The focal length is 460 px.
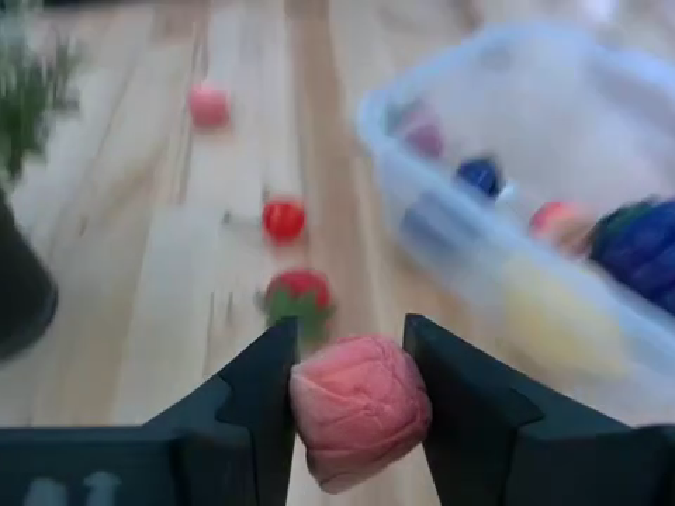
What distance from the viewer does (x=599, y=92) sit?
8.84 inches

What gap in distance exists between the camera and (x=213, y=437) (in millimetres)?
42

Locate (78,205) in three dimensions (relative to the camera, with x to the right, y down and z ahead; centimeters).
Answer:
(-17.4, -3.2, 29.3)

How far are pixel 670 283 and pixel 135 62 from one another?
42.3cm

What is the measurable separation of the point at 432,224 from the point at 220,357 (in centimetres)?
12.0

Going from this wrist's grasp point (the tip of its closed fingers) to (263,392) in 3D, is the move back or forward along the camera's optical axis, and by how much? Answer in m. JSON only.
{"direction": "back", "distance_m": 0.042}

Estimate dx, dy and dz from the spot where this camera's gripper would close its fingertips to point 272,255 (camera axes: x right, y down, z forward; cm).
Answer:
(-4.1, -1.9, 15.1)

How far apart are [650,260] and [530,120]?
10.0cm

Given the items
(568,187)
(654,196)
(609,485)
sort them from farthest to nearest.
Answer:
(568,187) → (654,196) → (609,485)

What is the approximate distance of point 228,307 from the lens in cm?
24.1

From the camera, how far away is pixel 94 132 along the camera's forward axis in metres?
0.341

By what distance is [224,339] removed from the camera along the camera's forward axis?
0.751 ft

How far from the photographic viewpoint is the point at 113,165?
1.039 feet

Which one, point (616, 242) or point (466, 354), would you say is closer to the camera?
point (466, 354)

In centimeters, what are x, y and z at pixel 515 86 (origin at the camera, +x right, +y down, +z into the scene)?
(9.5, -8.9, 25.1)

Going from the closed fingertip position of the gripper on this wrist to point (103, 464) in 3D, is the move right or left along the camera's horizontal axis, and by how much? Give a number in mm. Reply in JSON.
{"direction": "left", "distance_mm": 21}

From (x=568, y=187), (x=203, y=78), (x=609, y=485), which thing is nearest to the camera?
(x=609, y=485)

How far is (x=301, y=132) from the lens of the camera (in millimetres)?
327

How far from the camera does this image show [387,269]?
0.825ft

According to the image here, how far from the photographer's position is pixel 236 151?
318 mm

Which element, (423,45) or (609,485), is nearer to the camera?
(609,485)

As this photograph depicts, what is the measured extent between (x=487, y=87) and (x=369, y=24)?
0.700 ft

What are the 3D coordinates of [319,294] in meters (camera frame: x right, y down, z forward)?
(-0.009, 0.019, 0.212)

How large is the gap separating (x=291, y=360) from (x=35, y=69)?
0.514 ft

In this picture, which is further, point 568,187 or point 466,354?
point 568,187

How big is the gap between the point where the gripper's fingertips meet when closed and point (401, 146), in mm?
102

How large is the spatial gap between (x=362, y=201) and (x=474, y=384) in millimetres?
218
